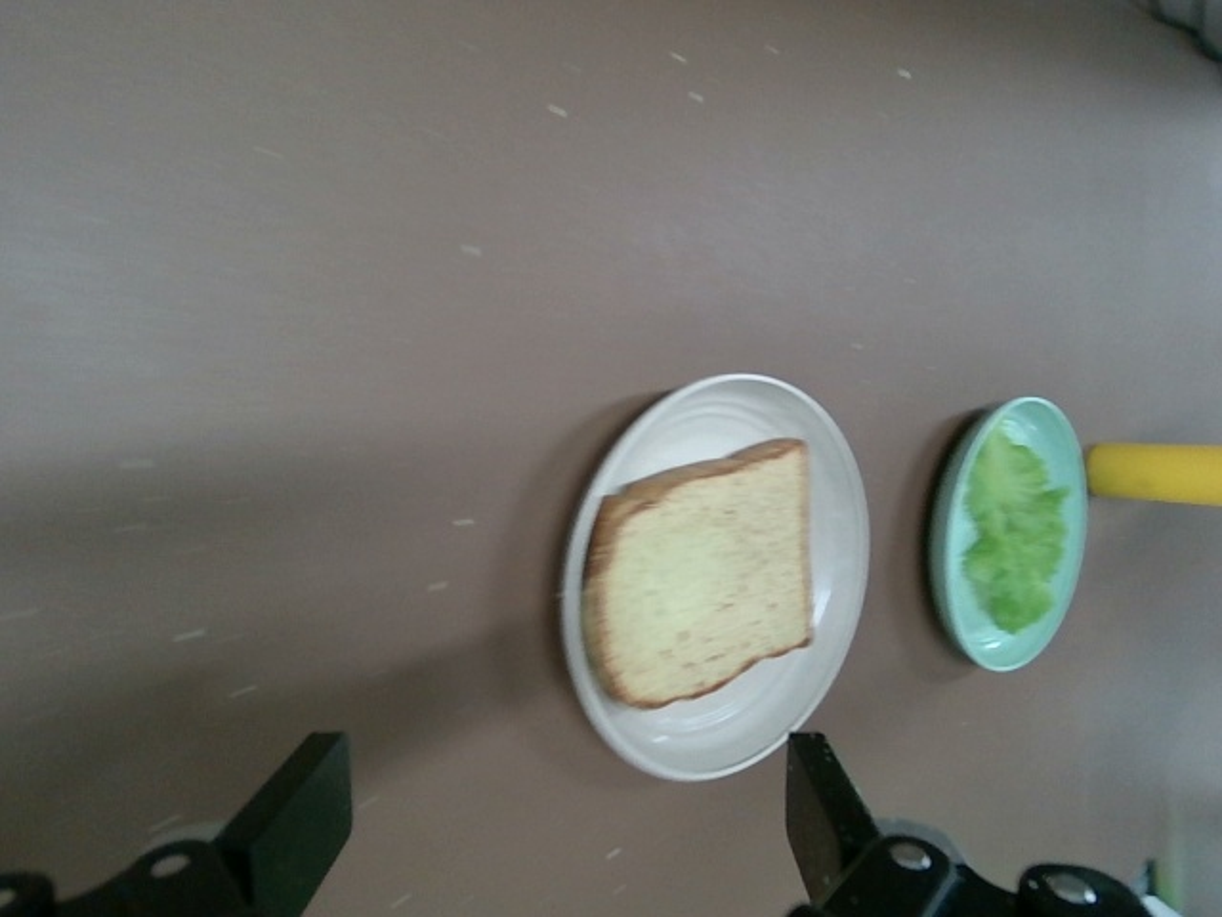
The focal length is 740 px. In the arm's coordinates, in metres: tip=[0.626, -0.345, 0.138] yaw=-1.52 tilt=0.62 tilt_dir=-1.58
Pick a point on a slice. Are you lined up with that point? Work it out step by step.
Slice: at (697, 572)
Spot straight below the gripper: (367, 594)
Gap right in the picture ≈ 0.151 m
Gap up in the picture ≈ -0.014 m (measured in the arm's xy plane; from this camera angle, the point appears above the landing spot)
Picture right, in the arm's axes = (cos(yaw), sin(yaw)) = (cos(-1.52), sin(-1.52)) = (0.051, -0.999)
Picture up, in the arm's axes = (-sin(yaw), cos(yaw)) = (0.999, 0.051)
Move = gap right · picture right + gap up · picture up = 0.151 · (0.051, -0.999) + (-0.014) · (0.999, 0.051) = (-0.006, -0.152) m
New position = tip + move = (0.626, -0.345) + (-0.006, -0.152) = (0.620, -0.497) m
Distance to move = √((-0.006)² + (-0.152)²) = 0.152 m
Lined up (within 0.02 m)? 0.152 ≥ 0.02, so no
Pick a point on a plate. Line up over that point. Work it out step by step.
Plate: at (711, 736)
Spot straight below the gripper: (367, 594)
Gap right in the picture ≈ 0.166 m
Gap up in the picture ≈ -0.105 m
Picture right, in the arm's axes = (cos(yaw), sin(yaw)) = (cos(-1.52), sin(-1.52)) = (0.051, -0.999)
Picture up, in the arm's axes = (-sin(yaw), cos(yaw)) = (0.999, 0.051)
Move = gap right · picture right + gap up · picture up = 0.166 · (0.051, -0.999) + (-0.105) · (0.999, 0.051) = (-0.096, -0.171) m
New position = tip + move = (0.626, -0.345) + (-0.096, -0.171) = (0.530, -0.516) m
Distance to move = √((-0.096)² + (-0.171)²) = 0.196 m
Lined up to begin with (within 0.02 m)? 0.196 ≥ 0.02, so no
